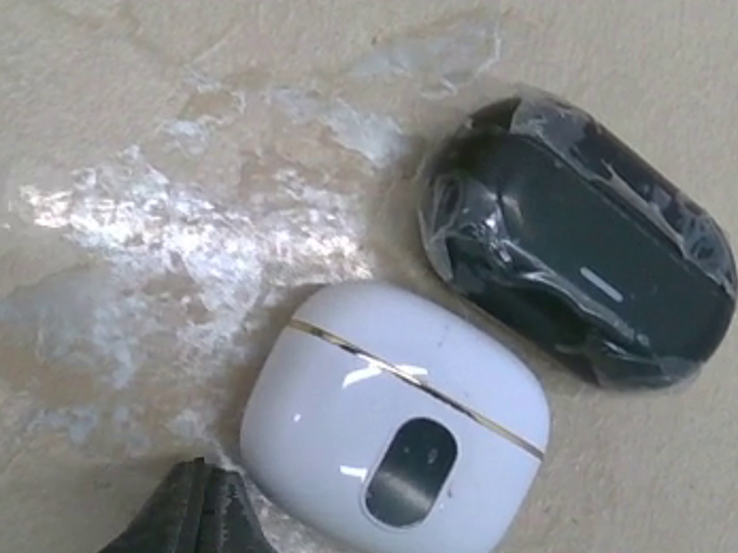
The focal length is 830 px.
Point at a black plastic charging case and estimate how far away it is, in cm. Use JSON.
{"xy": [547, 218], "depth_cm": 14.1}
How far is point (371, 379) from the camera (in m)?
0.135
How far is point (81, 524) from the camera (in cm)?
14.8
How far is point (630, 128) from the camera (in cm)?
17.1
